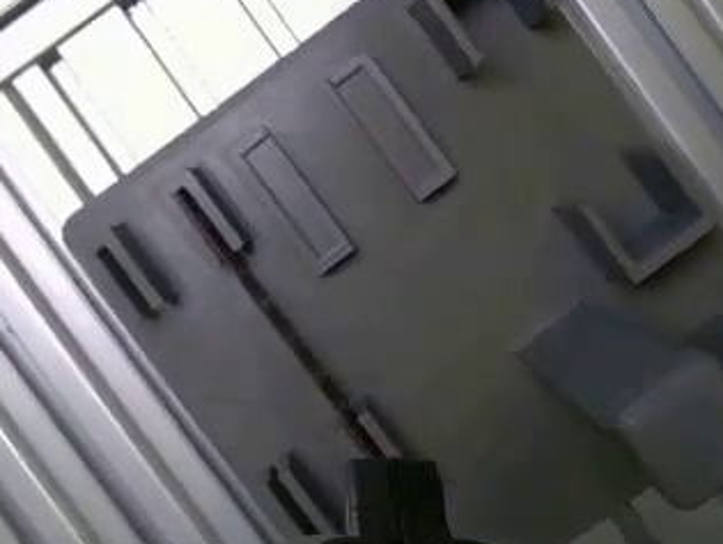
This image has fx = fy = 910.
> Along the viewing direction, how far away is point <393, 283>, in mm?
349 mm.
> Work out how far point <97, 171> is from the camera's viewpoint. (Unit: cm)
It's about 34.9 cm away.
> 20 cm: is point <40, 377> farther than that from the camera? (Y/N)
Y
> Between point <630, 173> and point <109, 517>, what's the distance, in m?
Roughly 0.244 m in a straight line.
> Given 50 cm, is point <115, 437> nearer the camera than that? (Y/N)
Y
